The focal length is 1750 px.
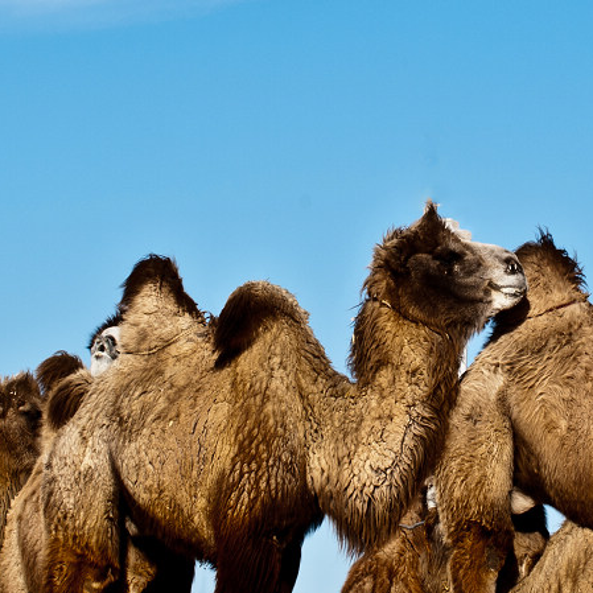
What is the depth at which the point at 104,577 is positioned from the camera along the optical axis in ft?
36.1

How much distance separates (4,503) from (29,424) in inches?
34.1

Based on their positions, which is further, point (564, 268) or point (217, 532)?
point (564, 268)

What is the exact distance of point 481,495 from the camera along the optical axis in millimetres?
11741

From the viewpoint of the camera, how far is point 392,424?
1038cm

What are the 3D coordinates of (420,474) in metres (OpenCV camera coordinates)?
(0.74, 1.05, 10.41)

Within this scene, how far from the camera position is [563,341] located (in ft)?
39.6

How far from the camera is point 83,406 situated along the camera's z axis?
11.5 m

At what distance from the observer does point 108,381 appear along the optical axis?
11471mm

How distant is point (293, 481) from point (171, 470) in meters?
0.81

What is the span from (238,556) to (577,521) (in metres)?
2.62

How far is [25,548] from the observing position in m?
12.0

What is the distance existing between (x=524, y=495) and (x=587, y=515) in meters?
1.14

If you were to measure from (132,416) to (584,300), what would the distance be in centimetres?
345

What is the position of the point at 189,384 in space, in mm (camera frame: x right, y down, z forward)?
(-666, 552, 11064)

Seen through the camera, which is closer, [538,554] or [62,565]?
[62,565]

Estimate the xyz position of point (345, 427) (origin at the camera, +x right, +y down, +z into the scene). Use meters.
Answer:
(0.29, 0.78, 10.52)

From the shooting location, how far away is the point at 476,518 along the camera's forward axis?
11.7 metres

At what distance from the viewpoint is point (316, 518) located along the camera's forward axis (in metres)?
10.7

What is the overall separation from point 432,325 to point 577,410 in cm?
143

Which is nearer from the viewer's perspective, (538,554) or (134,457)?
(134,457)
